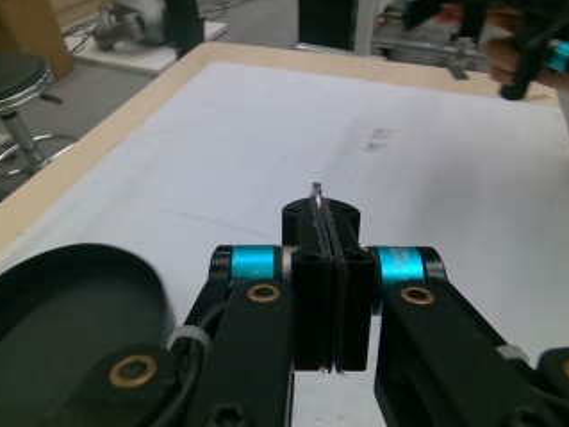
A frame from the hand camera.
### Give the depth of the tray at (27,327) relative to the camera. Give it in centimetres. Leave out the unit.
29.3

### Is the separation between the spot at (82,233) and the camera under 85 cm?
Yes

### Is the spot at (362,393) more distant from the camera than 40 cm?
No

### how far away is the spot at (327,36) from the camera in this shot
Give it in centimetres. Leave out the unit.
207.1

